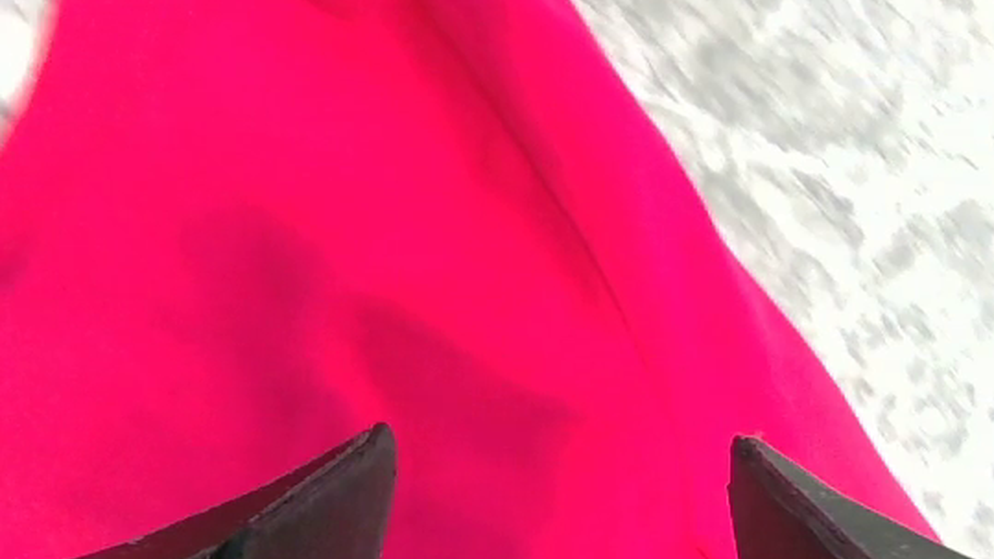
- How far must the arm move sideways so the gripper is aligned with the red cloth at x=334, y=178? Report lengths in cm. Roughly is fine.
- Best guess: 6 centimeters left.
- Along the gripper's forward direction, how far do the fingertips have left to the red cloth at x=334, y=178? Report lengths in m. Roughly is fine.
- 0.08 meters.
